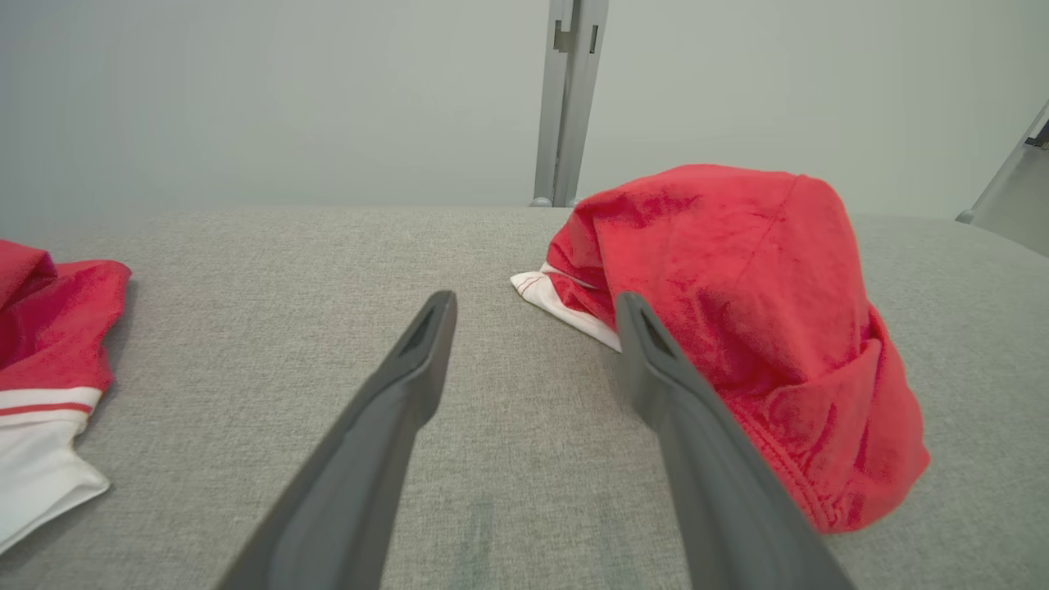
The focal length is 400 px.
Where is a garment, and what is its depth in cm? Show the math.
Position in the image: (719, 238)
Endpoints: (611, 190), (921, 436)
Span in pixels = √((921 − 611)² + (436 − 190)²) = 396 px
Real span ≈ 16.4 cm
Depth = focal length × real span ÷ span in pixels = 400 × 16.4 ÷ 396 = 16.6 cm
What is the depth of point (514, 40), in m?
0.529
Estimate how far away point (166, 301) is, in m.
0.228
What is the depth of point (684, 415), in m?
0.072
